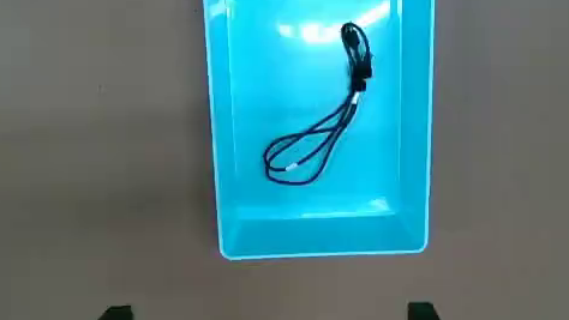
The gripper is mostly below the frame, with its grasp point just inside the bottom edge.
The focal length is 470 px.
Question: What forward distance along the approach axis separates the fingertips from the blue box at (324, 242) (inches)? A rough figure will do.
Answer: 16

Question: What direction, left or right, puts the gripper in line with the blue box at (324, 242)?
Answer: right

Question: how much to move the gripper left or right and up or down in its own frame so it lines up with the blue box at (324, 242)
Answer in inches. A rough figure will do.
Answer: 1 right, 4 down

